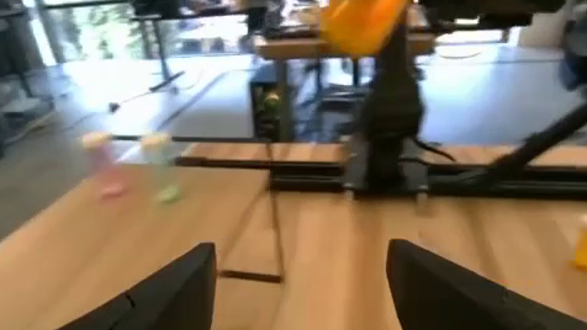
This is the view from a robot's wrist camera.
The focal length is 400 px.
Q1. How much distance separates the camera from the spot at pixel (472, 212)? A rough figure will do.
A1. 582 mm

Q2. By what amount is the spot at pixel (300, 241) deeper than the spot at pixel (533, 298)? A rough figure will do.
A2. 108 mm

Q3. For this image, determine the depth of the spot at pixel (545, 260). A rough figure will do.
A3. 485 mm

